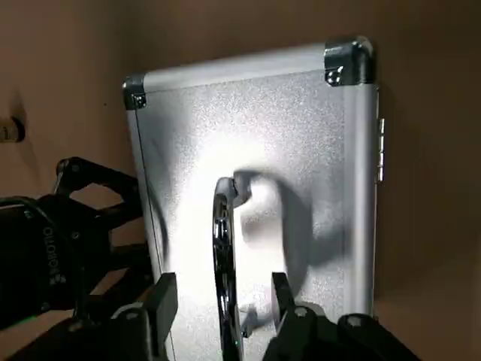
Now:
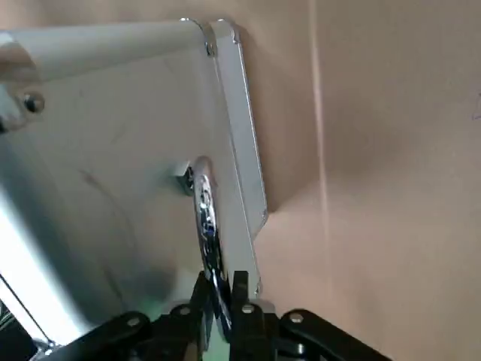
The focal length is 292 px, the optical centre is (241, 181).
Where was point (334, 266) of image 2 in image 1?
out of view
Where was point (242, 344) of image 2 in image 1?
on the gripper
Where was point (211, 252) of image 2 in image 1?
moved
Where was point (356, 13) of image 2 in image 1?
out of view
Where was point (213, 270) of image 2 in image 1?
moved
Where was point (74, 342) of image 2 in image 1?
on the gripper
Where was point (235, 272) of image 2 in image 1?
on the gripper
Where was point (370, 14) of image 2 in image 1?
out of view
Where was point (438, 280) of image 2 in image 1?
out of view
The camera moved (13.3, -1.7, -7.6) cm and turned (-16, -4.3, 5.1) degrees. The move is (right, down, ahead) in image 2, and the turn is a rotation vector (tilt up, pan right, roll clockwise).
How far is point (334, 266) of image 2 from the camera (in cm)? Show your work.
In image 1: out of view, so can't triangulate
Depth by eye ≈ 40.5 cm
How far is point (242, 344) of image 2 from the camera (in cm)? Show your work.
In image 1: it moves with the camera, so can't triangulate
Depth by eye ≈ 8.2 cm
